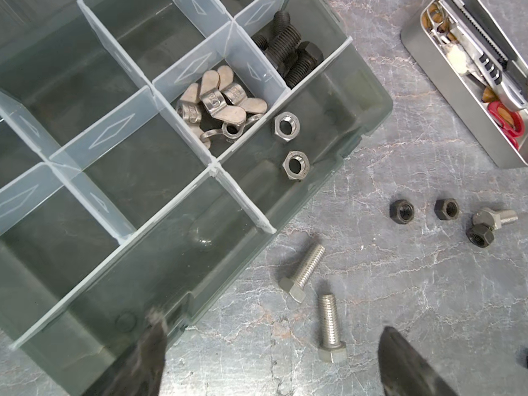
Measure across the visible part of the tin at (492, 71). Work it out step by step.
Real span: about 9.9 cm
Edge pixels: (450, 104), (518, 52)
Apparent span = sqrt((518 - 450)^2 + (104 - 52)^2) = 86 px
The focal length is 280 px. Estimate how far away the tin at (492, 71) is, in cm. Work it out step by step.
Depth = focal length * real span / apparent span = 280 * 9.9 / 86 = 32.2 cm
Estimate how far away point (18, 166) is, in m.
0.20
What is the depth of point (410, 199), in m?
0.29
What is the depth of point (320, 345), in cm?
25.4
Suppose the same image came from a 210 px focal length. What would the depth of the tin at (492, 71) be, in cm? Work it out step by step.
Depth = focal length * real span / apparent span = 210 * 9.9 / 86 = 24.2 cm
